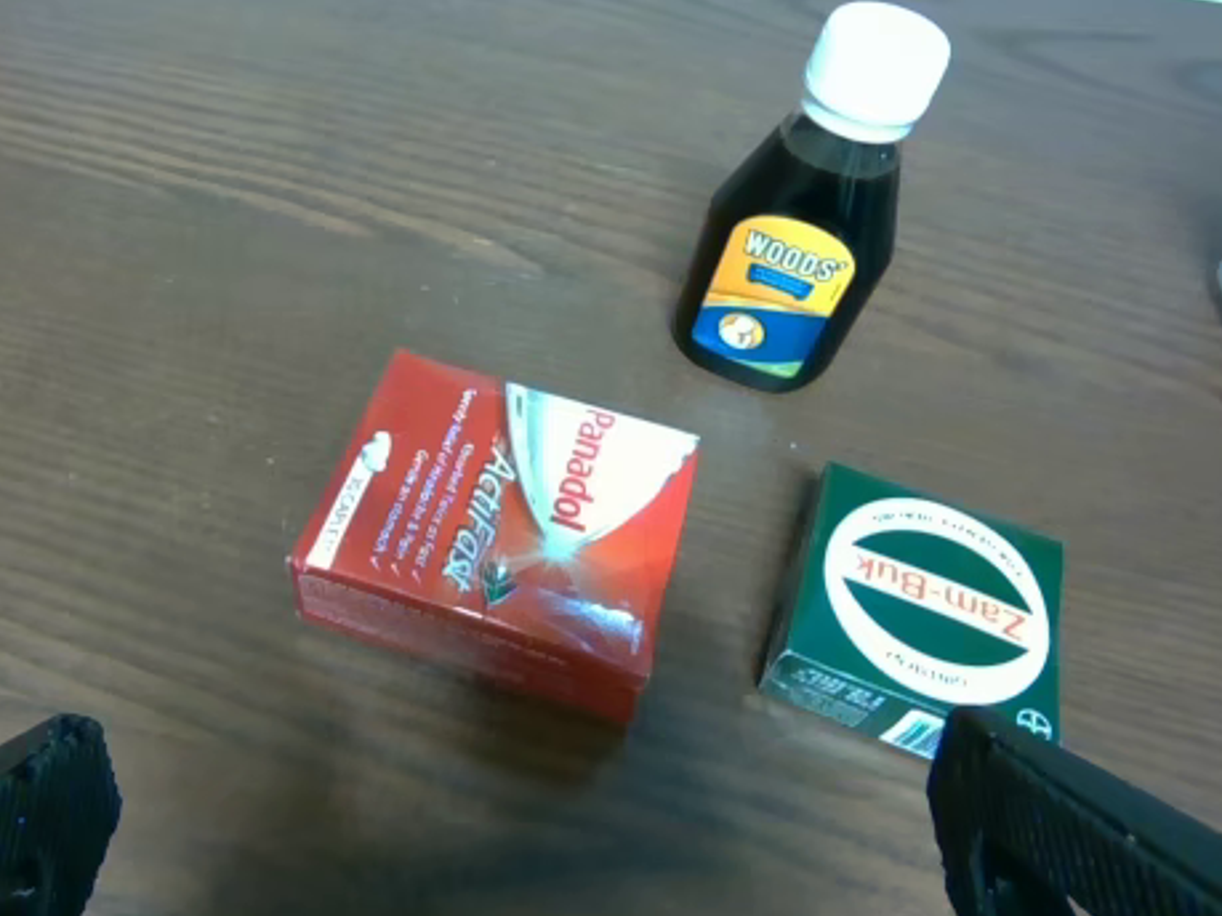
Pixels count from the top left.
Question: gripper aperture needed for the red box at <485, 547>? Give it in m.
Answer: roughly 0.084 metres

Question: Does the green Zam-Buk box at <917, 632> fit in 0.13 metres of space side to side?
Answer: yes

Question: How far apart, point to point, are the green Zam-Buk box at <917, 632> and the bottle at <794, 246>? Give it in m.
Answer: roughly 0.106 metres

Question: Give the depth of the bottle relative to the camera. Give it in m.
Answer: roughly 0.237 metres

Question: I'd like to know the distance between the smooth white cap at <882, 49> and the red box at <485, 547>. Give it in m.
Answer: roughly 0.151 metres

